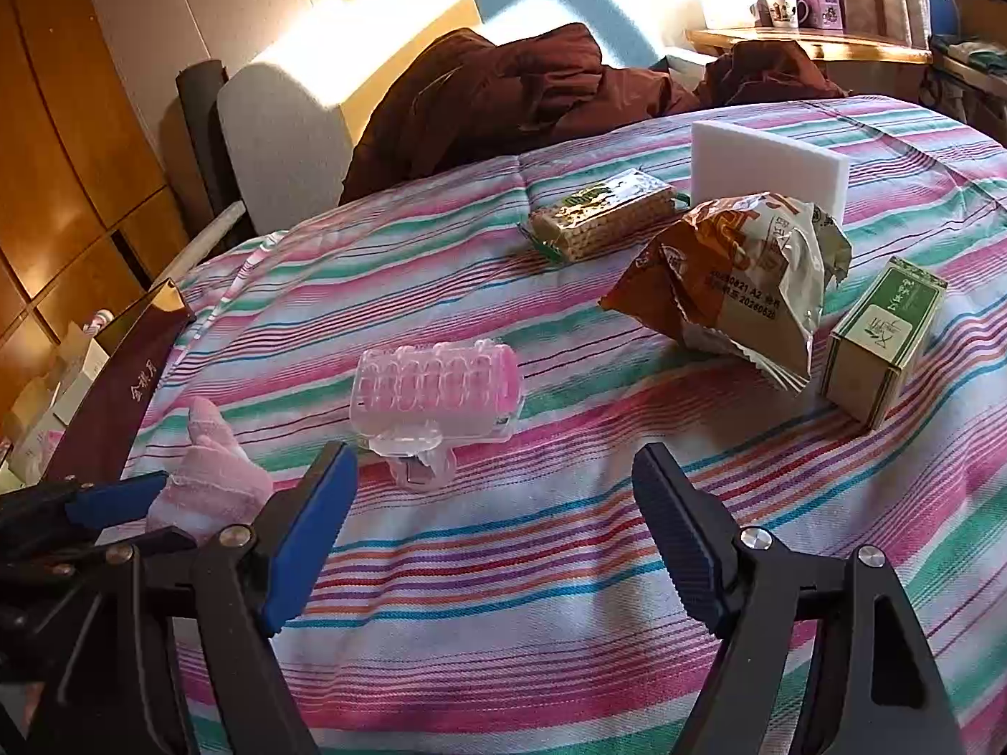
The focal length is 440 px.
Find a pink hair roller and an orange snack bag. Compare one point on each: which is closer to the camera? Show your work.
Pink hair roller: at (438, 388), depth ≈ 15.8 cm
Orange snack bag: at (739, 282), depth ≈ 13.1 cm
Compare the depths: 13.1 < 15.8
Closer: orange snack bag
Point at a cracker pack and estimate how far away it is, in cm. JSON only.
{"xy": [600, 213], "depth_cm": 24.8}
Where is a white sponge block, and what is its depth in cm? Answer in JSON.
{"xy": [767, 168], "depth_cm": 18.2}
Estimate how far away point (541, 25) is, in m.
0.78
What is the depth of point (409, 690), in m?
0.09
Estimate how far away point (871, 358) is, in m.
0.10
